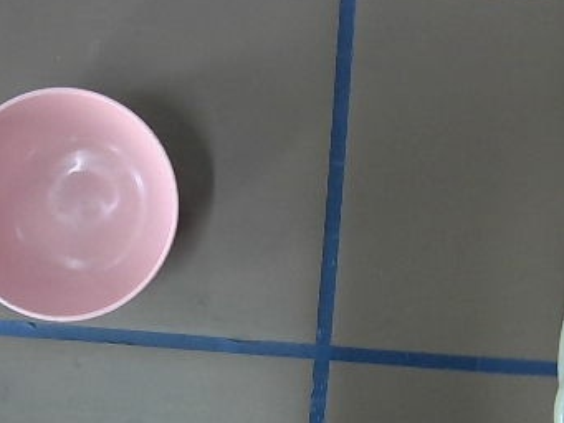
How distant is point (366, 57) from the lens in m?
0.49

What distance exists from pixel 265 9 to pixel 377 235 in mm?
160

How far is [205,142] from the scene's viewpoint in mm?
489

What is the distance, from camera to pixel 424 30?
1.602ft

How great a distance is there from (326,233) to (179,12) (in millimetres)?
169

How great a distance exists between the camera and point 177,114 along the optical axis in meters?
0.49

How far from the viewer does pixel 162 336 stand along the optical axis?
1.603 feet

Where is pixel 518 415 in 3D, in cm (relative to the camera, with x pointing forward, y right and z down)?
(48.4, 14.9, 12.9)

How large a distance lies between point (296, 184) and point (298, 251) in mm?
43

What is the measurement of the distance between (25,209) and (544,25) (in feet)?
1.13

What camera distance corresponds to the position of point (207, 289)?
0.49m

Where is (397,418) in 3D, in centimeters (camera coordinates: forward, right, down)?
(48.6, 7.4, 13.2)

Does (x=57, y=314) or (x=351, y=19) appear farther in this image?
(x=351, y=19)

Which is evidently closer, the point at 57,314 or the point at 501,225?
the point at 57,314

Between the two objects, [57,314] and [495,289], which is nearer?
[57,314]

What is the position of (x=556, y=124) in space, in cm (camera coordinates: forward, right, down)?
(48.6, 17.0, -5.3)

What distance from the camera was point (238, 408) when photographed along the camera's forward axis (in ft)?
1.60

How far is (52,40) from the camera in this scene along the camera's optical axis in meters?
0.49

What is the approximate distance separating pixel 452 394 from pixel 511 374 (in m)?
0.04

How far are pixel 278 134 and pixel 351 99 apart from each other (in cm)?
5.0

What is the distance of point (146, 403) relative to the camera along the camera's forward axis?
0.49 m
